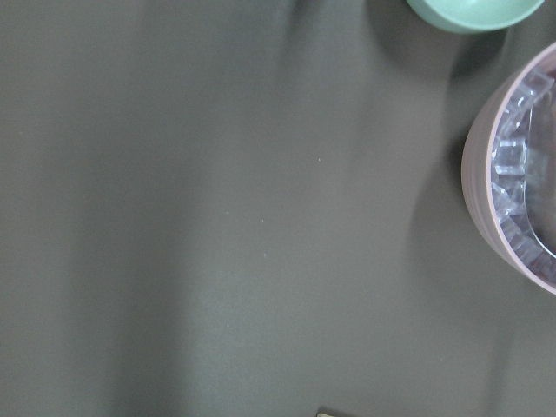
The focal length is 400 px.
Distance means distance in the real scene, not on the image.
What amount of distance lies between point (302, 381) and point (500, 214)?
0.226 m

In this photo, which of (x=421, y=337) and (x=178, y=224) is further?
(x=421, y=337)

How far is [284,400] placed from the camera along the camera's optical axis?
37.4 centimetres

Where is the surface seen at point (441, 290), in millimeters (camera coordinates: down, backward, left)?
(79, -382, -155)

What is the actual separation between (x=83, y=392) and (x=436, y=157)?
382 mm

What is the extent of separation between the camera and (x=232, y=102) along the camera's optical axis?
350 mm

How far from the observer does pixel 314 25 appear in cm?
35.2

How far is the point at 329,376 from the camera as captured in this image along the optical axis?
0.377 meters

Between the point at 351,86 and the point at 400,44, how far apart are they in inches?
2.32

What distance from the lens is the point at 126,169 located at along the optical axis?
1.133ft

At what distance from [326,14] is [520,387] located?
403 millimetres

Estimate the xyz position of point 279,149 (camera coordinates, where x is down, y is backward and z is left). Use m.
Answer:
(-0.051, -0.357, 0.000)

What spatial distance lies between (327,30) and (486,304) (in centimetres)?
29.7

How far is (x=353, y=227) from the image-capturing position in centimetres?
36.9

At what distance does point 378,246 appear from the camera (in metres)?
0.372

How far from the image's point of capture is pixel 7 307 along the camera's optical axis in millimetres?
344

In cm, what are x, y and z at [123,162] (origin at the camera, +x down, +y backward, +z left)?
(-3.9, -34.5, 13.3)

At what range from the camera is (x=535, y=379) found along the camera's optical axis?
39.8 cm

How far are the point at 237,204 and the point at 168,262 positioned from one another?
8.0 centimetres

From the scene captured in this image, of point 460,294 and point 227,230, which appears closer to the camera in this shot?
point 227,230

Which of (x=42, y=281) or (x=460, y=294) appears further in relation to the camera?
(x=460, y=294)
